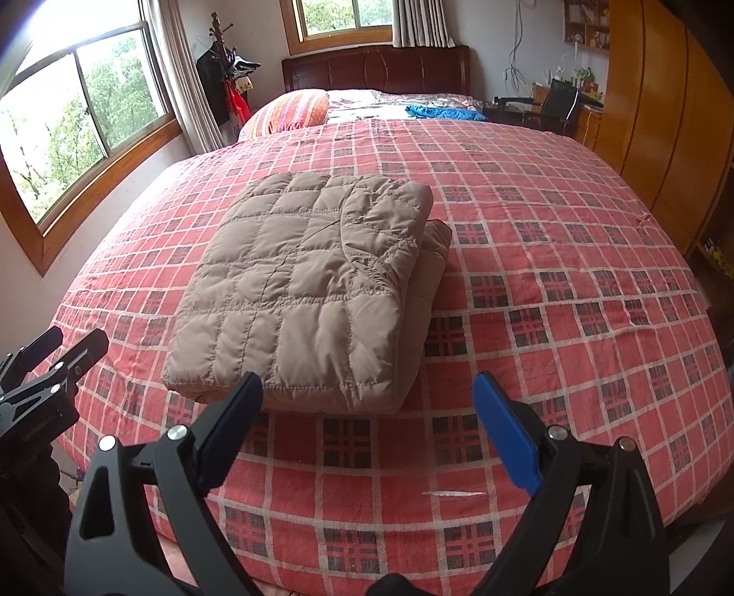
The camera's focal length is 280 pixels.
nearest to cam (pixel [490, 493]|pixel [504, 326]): pixel [490, 493]
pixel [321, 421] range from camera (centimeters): 24
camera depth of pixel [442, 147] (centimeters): 54
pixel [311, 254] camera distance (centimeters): 25
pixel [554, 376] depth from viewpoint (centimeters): 24
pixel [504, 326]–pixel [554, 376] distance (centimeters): 8
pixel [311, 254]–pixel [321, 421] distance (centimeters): 15
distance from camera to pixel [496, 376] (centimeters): 25
